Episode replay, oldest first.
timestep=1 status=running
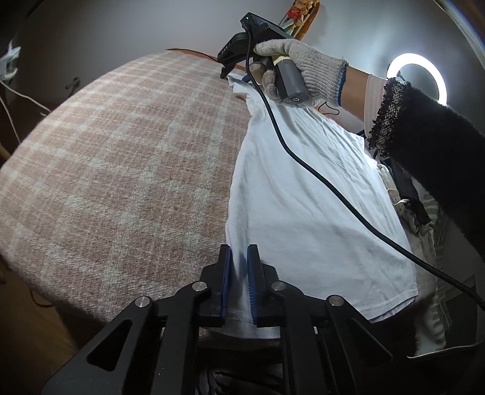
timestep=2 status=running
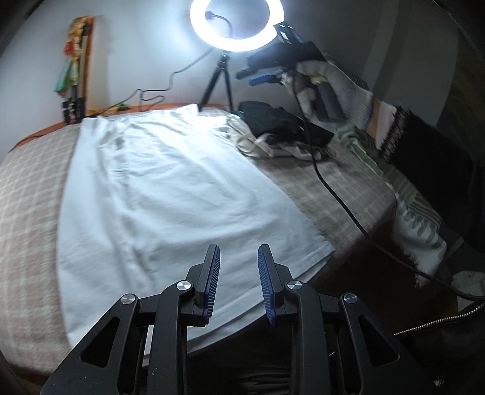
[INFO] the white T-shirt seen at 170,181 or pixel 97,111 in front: the white T-shirt seen at 170,181
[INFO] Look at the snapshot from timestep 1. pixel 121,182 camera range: 118 millimetres
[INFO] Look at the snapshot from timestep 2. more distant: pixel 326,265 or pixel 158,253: pixel 326,265
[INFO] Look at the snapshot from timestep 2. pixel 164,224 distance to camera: 198 millimetres
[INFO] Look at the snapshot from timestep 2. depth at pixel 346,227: 285 millimetres
